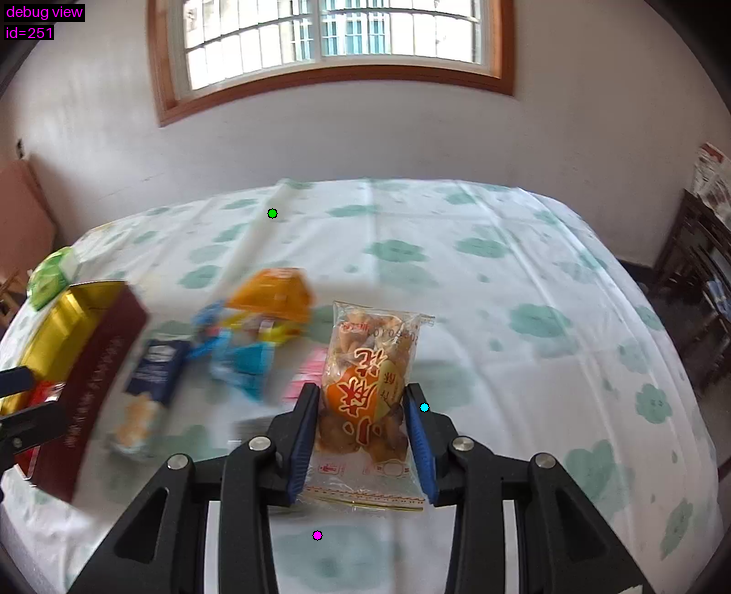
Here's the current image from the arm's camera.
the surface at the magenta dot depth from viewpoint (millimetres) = 120
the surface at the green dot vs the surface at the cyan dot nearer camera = surface at the cyan dot
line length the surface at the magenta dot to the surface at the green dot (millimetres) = 392
